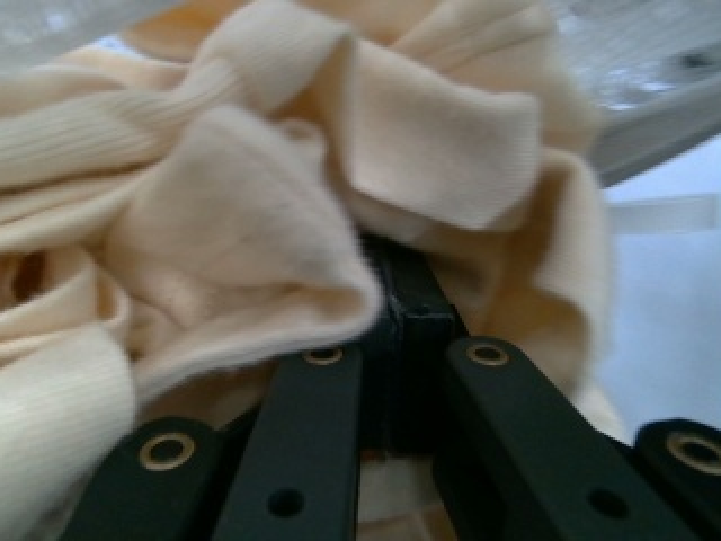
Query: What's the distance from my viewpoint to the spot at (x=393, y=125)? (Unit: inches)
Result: Roughly 4in from the viewpoint.
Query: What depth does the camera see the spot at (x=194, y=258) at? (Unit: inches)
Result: Roughly 3in.
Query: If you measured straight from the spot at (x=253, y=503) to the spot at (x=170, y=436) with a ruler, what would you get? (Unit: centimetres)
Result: Around 2cm, point to point.
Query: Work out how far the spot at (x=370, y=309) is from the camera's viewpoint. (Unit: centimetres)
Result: Roughly 8cm.
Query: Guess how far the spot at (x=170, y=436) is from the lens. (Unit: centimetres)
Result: Its depth is about 6cm.
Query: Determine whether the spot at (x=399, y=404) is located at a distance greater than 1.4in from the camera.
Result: yes
